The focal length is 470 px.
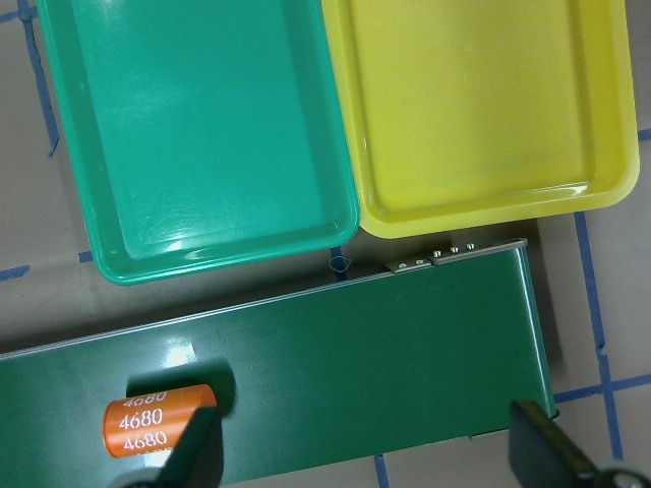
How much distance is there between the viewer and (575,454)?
11.2 cm

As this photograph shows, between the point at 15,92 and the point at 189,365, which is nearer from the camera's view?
the point at 189,365

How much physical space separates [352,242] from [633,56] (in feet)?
1.04

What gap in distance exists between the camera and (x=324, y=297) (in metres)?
0.40

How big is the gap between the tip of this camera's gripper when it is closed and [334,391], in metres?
0.25

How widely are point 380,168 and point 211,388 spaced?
251 mm

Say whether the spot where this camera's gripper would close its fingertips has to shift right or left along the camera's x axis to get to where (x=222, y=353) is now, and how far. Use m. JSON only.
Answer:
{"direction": "left", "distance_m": 0.101}

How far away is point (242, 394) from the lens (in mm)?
402

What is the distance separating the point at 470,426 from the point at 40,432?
36.7 cm

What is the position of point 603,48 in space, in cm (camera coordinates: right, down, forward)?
(24.8, -17.6, 42.3)

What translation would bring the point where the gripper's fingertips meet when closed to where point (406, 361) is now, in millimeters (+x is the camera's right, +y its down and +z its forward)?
(54, 41, 238)

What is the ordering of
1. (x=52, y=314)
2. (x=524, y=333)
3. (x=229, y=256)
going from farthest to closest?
1. (x=52, y=314)
2. (x=229, y=256)
3. (x=524, y=333)

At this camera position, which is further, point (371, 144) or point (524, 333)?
point (371, 144)

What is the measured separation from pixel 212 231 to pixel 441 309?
0.23 meters

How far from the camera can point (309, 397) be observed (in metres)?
0.40

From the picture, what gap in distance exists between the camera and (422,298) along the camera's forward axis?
394 millimetres

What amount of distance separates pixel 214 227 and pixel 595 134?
0.37m

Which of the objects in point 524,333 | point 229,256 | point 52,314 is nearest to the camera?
point 524,333

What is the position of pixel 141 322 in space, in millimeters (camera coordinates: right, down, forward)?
(-184, 78, 469)

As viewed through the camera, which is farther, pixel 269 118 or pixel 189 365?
pixel 269 118

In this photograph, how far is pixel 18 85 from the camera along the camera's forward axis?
44.8 cm

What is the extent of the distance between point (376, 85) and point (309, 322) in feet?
0.75

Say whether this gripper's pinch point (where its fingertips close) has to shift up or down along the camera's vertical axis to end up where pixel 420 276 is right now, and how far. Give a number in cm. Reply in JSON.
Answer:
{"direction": "up", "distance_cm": 3.1}

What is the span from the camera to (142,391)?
403mm

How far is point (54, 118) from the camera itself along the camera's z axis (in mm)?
451

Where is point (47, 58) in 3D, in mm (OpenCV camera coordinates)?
(-266, -176, 446)

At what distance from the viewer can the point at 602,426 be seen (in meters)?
0.47
